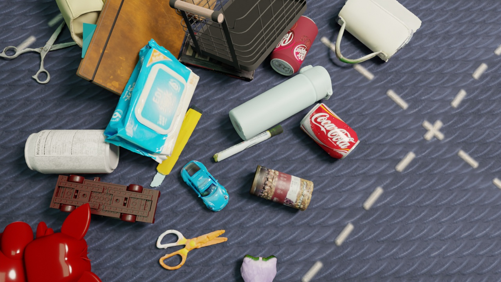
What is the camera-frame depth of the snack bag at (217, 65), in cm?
73.6
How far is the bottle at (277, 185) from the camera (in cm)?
65.3
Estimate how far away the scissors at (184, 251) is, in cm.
64.0
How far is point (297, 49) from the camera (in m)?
0.70
